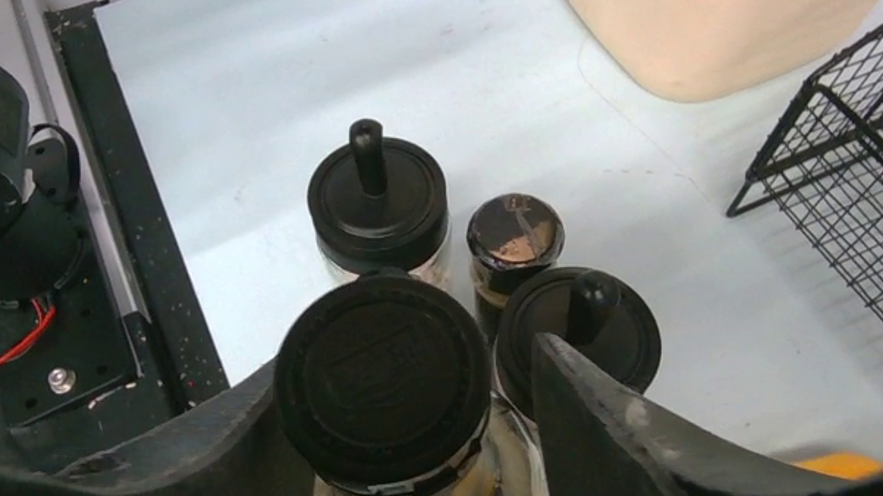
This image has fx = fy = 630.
object width the black cap located at x=380, y=185 (centimetres): 6.6
farther one between the black-lidded jar located at x=574, y=303 and the bottle located at x=514, y=236: bottle
